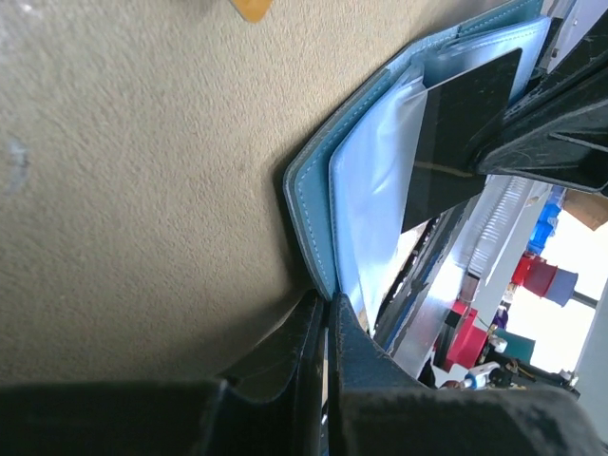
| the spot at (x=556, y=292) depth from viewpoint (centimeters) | 242.2 |
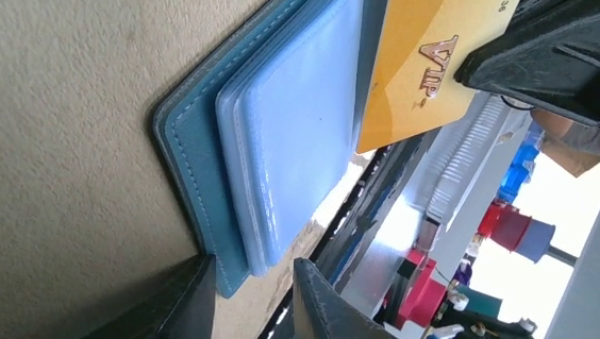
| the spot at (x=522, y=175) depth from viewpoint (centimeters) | 284.5 |
